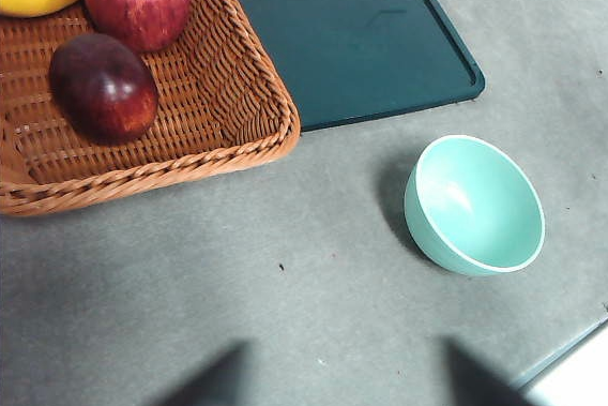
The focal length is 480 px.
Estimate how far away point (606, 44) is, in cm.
69.8
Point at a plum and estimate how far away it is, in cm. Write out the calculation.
Location: (103, 85)
Opposite edges: (65, 115), (142, 61)
Size in the image = sqrt((142 - 65)^2 + (115 - 61)^2) = 94 px
Actual size: about 5.5 cm
Depth = focal length * actual size / size in the image = 480 * 5.5 / 94 = 28.1 cm
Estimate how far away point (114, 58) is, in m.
0.283
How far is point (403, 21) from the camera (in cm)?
52.5
